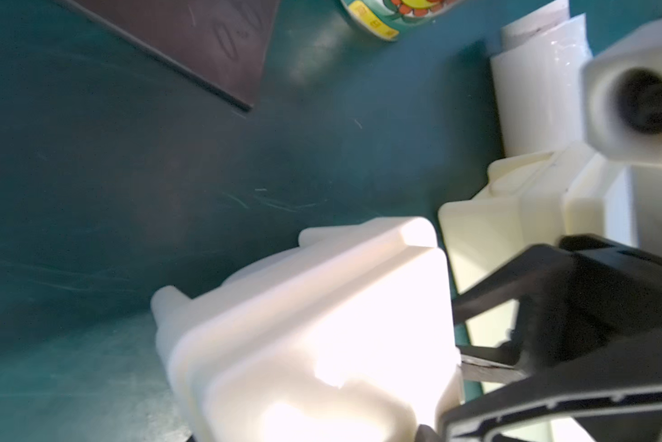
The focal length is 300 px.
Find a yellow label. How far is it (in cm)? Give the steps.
Pixel: (362, 13)
Opposite edges: (351, 3), (393, 38)
Size in the image = √((393 − 351)² + (38 − 3)²) = 55 px
Real size ≈ 2.9 cm
Depth = focal length × real size ÷ size in the image = 300 × 2.9 ÷ 55 = 15.8 cm
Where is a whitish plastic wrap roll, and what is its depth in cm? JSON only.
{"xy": [537, 70], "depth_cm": 20.1}
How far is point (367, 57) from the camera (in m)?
0.17
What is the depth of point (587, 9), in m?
0.30
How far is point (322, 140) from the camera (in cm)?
15.8
